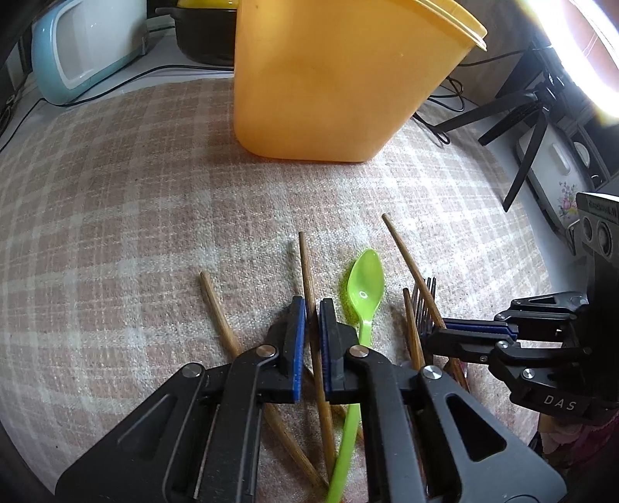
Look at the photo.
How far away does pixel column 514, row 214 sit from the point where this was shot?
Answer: It's about 25.4 cm away.
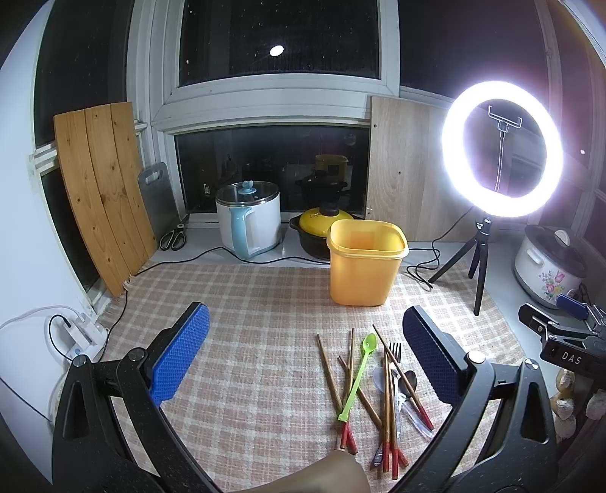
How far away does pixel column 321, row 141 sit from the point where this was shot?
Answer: It's about 64.7 cm away.
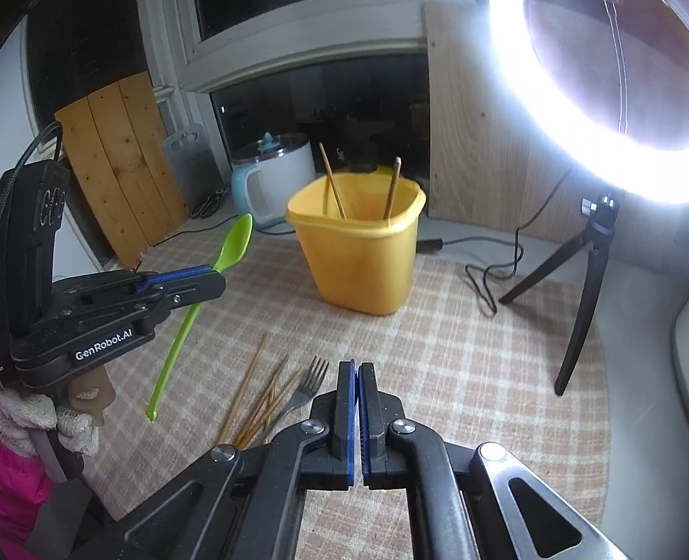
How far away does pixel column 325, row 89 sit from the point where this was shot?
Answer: It's about 53.7 cm away.
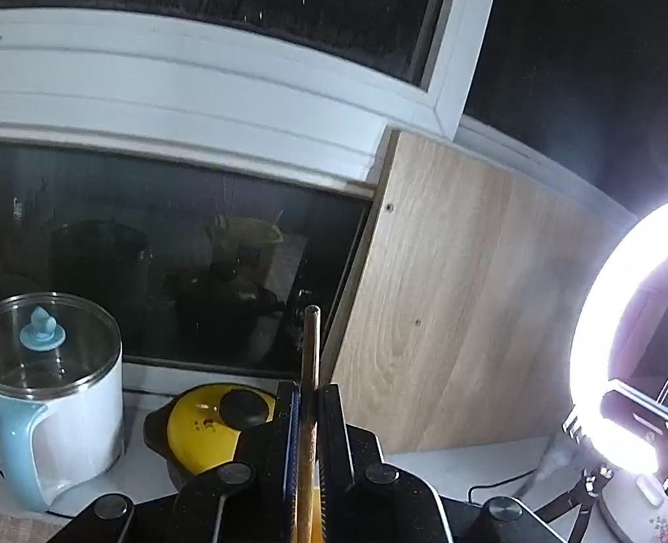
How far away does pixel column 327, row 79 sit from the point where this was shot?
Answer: It's about 37.1 cm away.
